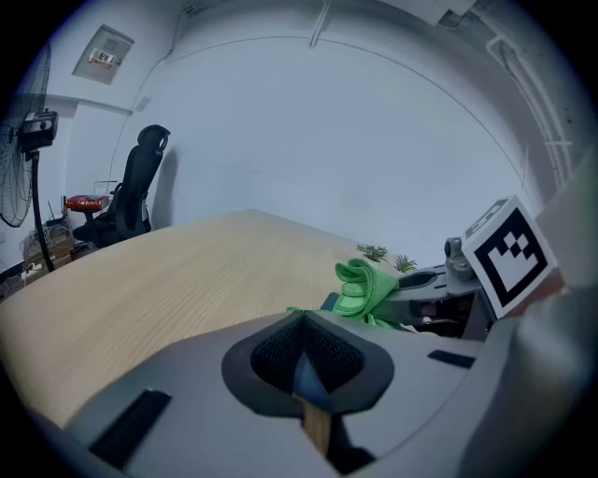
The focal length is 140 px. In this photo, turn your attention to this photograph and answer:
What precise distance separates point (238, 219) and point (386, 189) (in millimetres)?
825

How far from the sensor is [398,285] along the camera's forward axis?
14.0cm

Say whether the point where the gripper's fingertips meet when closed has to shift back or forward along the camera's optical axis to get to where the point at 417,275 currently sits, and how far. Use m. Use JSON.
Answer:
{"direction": "forward", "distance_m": 0.036}

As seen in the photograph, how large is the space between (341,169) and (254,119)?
650mm

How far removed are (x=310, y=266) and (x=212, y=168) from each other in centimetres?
99.4

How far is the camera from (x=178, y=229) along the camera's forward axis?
29.2 centimetres

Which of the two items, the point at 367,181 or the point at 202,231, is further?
the point at 367,181

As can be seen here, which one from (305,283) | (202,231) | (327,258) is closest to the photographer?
(305,283)

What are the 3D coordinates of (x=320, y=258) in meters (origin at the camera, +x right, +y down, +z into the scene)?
(0.056, 0.052, 0.397)

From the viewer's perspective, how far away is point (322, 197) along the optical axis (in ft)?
2.664

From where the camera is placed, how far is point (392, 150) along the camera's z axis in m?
0.687

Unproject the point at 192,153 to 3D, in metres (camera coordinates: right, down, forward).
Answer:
(-0.829, -0.659, 0.816)

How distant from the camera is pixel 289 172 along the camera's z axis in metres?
0.795

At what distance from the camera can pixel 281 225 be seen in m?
0.620

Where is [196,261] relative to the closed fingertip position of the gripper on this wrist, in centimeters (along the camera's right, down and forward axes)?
(-19.1, -1.5, 10.3)

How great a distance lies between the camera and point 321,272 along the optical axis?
32.0cm

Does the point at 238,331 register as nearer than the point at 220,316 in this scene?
Yes

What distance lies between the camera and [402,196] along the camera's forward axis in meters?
0.751

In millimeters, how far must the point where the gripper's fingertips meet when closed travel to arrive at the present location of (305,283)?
151

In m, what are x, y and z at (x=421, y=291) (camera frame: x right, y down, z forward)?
(0.112, 0.048, 0.104)

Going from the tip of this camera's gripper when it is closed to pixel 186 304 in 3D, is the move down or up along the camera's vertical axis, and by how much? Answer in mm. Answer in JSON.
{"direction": "down", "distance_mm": 25}

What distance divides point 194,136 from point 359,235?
139.6cm

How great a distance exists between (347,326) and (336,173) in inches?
33.01

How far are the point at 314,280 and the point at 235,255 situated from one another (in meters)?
0.170

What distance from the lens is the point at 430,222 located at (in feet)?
2.508

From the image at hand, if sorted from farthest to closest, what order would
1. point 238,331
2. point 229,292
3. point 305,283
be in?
point 305,283 → point 229,292 → point 238,331

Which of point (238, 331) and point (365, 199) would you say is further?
point (365, 199)
